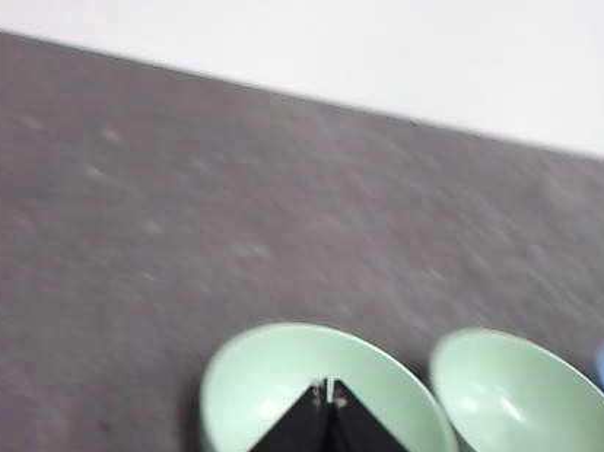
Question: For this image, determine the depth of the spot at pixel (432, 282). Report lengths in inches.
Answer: 23

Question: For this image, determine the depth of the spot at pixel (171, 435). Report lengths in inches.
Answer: 14

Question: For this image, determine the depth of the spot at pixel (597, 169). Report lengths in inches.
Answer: 40

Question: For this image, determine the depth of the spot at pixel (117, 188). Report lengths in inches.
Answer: 21

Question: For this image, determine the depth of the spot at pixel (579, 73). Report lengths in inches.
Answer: 38

